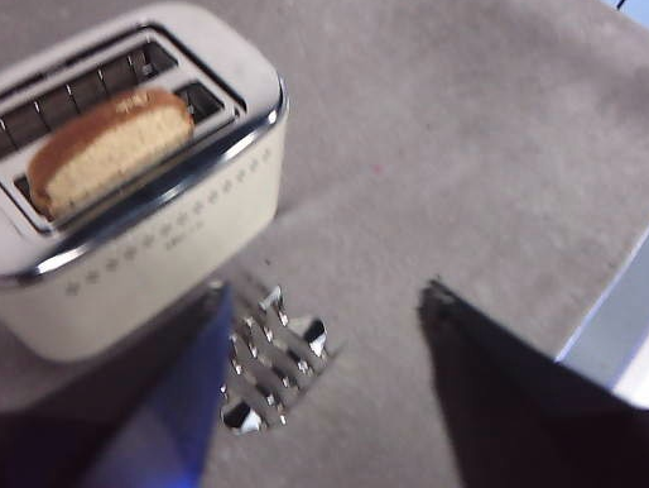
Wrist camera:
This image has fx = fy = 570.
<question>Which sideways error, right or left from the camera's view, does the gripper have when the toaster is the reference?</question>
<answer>right</answer>
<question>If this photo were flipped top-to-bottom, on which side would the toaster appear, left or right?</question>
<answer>left</answer>
